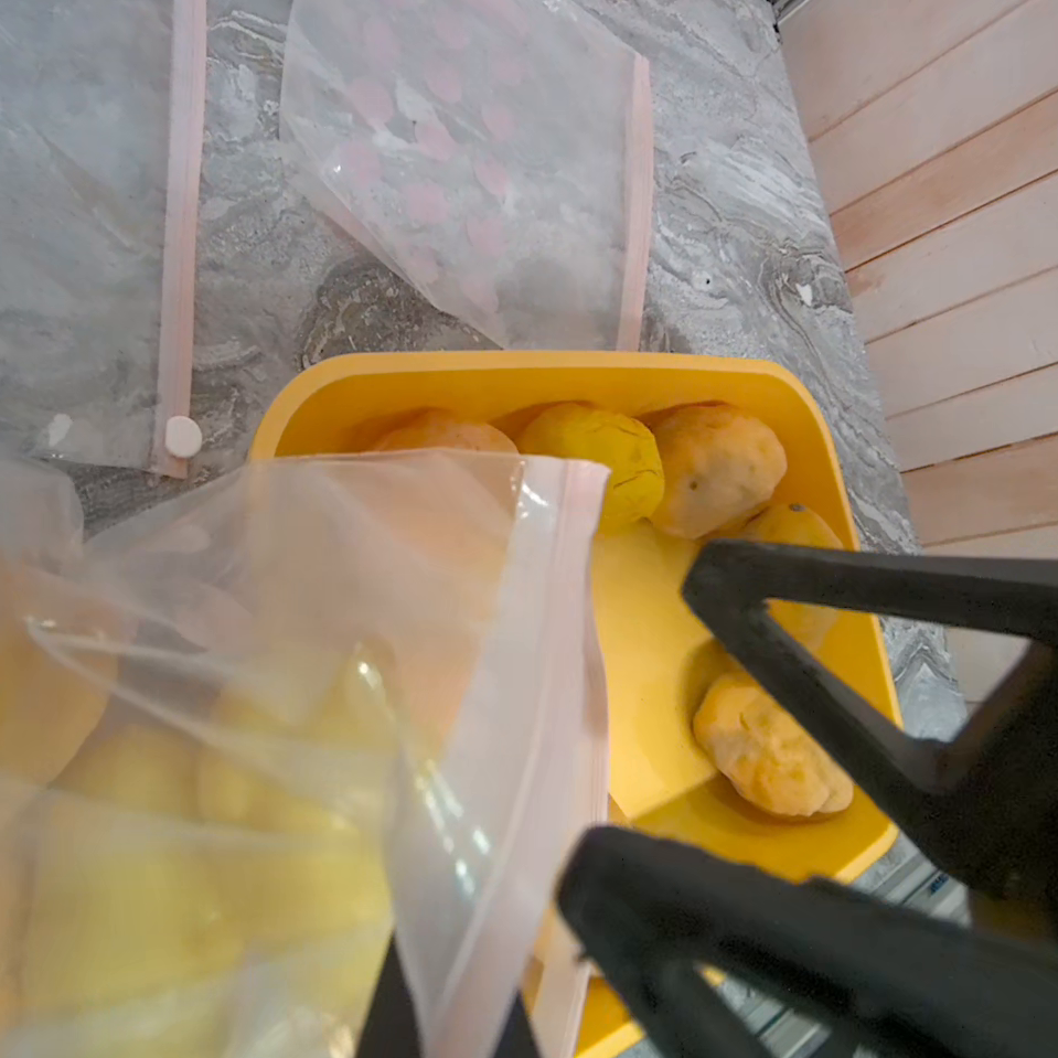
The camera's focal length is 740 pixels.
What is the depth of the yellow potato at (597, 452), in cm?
34.5
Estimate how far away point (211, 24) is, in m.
0.342
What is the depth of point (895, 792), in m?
0.139
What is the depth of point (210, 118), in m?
0.331
